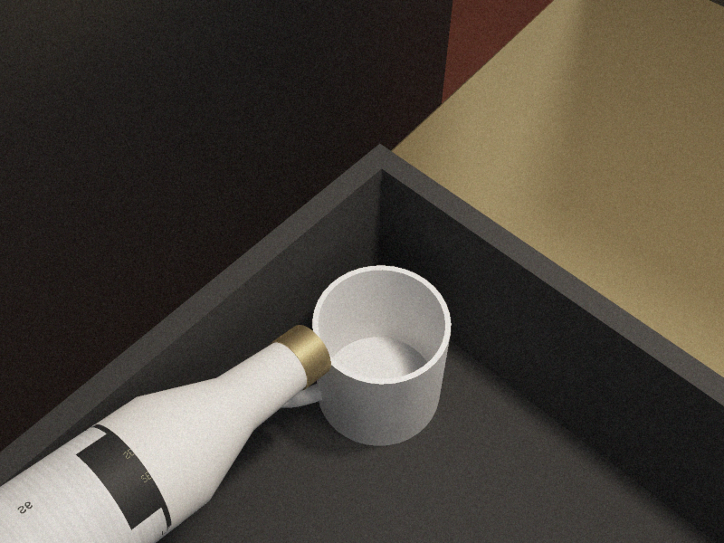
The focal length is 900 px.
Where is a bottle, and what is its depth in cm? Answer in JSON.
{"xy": [157, 453], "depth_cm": 39.4}
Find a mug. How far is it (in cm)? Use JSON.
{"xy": [380, 344], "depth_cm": 57.3}
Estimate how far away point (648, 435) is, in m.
0.49
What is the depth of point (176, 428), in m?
0.40
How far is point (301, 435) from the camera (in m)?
0.54
